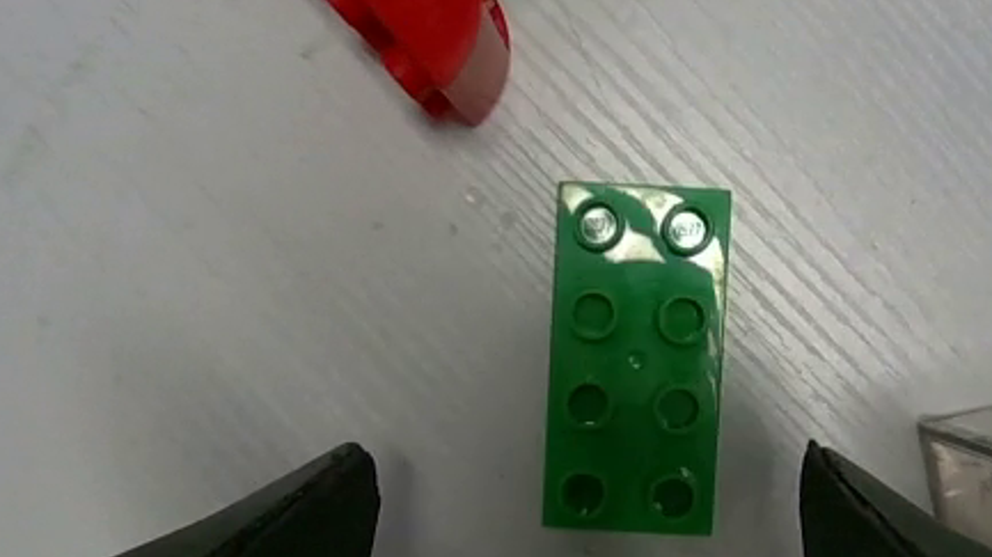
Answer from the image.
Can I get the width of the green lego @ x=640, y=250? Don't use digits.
Three centimetres
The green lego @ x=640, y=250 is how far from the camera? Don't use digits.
Sixteen centimetres
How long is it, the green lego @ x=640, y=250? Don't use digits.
Six centimetres
